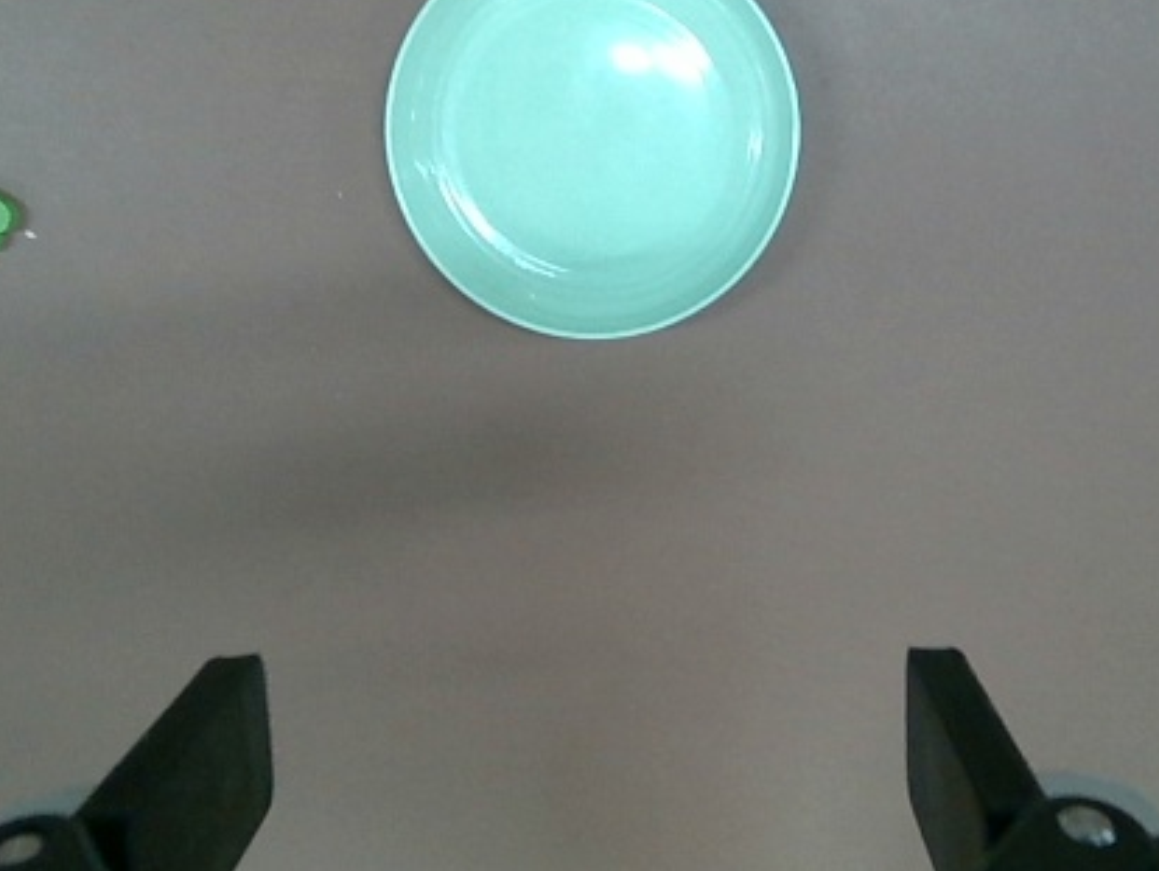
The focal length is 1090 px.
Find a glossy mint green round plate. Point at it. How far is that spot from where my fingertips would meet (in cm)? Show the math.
Where the fingertips would meet: pixel (587, 670), depth ≈ 16.4 cm
Glossy mint green round plate: pixel (592, 119), depth ≈ 53.3 cm
Ahead = object depth - fingertip depth = 53.3 - 16.4 = 36.9 cm
Right of the fingertips ≈ -2.2 cm
Down from the fingertips ≈ -13.7 cm
Total distance = √(ahead² + right² + down²) = √(36.9² + (-2.2)² + (-13.7)²) = 39.4 cm
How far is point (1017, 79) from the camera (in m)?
0.529
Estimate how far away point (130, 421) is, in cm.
56.7
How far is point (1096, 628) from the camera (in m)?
0.567
